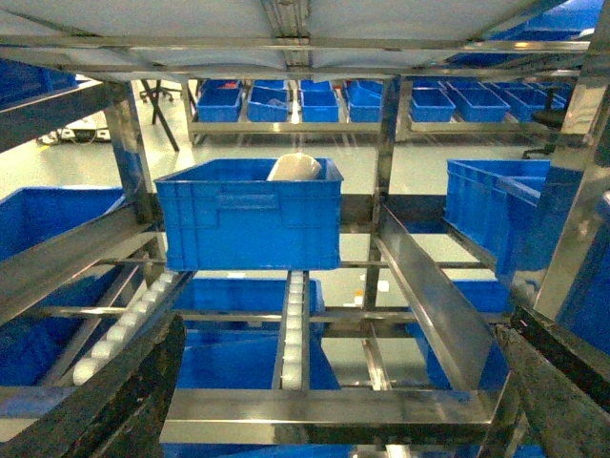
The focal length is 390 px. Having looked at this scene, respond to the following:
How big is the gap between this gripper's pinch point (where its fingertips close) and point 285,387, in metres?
0.362

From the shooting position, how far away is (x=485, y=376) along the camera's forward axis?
38.7 centimetres

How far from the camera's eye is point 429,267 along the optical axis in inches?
24.31

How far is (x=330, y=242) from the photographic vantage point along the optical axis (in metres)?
0.679

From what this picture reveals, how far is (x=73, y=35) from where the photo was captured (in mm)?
431

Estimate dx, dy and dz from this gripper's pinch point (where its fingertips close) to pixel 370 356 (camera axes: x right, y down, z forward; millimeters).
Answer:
(156, 327, 1045)

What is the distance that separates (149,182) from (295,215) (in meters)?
0.564

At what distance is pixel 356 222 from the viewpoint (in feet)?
3.556

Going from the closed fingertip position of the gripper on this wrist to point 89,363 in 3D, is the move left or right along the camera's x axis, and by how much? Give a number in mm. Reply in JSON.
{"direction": "left", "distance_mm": 263}

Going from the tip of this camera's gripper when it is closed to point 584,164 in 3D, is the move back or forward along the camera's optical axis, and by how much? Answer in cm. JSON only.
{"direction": "forward", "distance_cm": 15.7}

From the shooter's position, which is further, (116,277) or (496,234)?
(116,277)

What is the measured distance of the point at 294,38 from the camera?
43.9 cm

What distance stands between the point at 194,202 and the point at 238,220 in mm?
78

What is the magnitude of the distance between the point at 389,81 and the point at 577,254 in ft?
2.382

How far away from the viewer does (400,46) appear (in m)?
0.447

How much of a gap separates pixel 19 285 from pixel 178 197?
0.970ft

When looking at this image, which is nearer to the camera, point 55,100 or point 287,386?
point 287,386

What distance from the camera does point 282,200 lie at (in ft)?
2.119

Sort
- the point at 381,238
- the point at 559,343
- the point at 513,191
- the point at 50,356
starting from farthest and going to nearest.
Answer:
the point at 381,238
the point at 50,356
the point at 513,191
the point at 559,343

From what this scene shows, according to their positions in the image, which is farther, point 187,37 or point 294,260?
point 294,260

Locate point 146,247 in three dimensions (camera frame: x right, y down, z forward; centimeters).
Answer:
(-46.0, 2.5, 105.7)

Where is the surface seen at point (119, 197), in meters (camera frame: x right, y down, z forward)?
(-0.568, -0.118, 1.125)

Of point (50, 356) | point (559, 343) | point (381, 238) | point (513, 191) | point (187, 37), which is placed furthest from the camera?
point (381, 238)

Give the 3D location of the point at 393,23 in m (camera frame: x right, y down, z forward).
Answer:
(0.077, -0.210, 0.375)

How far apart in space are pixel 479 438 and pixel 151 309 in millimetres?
463

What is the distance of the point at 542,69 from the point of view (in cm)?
67.7

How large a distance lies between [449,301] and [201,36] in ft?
1.480
